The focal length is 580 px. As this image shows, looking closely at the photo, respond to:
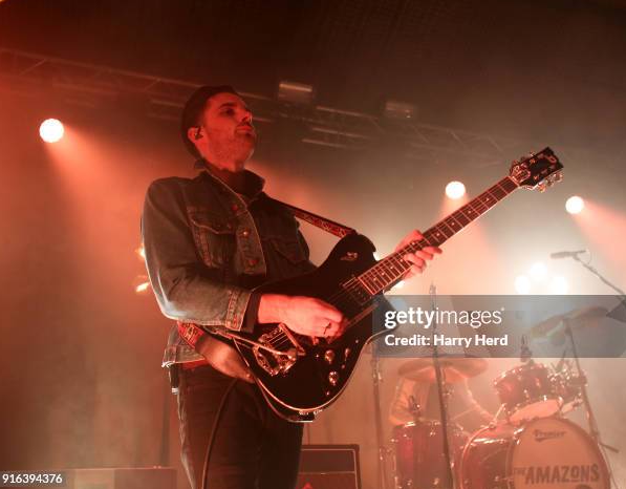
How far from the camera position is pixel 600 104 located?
22.6ft

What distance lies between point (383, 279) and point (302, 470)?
213 centimetres

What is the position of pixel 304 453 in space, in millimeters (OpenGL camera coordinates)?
(-56, -1390, -3878)

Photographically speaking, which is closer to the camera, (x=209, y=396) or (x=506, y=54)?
(x=209, y=396)

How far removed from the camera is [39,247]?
597cm

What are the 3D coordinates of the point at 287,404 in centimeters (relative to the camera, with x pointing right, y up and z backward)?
(-8, -50, -182)

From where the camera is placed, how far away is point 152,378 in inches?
237

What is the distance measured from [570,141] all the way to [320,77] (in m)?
3.33

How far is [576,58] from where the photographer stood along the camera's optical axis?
6.39 metres

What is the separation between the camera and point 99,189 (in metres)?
6.32

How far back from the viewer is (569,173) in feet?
24.6

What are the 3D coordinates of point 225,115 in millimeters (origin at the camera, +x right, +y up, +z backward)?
(-388, 572, -2597)

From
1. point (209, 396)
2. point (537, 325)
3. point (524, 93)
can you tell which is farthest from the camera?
point (524, 93)

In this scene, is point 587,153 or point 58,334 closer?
point 58,334

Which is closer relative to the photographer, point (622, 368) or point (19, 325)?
point (19, 325)

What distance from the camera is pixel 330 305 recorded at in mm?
1954

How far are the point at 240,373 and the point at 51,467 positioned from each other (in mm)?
4470

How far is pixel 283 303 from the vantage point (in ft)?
6.33

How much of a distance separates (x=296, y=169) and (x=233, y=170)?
4437 mm

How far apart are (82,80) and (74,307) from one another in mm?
2304

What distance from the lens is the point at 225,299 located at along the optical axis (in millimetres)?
1911

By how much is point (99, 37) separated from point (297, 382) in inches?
193

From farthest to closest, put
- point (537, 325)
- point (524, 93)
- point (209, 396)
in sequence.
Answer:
point (524, 93), point (537, 325), point (209, 396)
